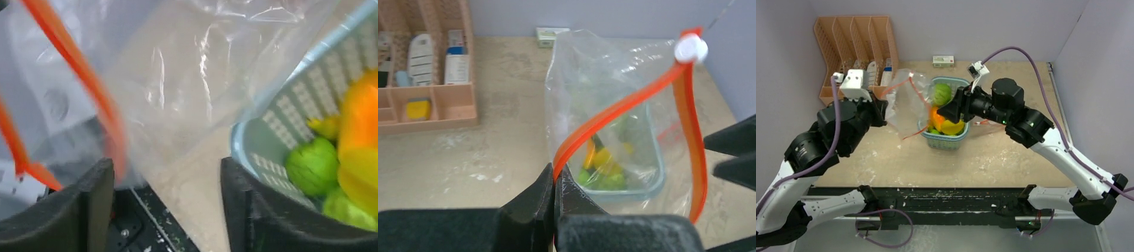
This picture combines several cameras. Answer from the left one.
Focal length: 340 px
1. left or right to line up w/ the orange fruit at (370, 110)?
The orange fruit at (370, 110) is positioned to the gripper's right.
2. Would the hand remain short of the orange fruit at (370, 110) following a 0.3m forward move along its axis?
no
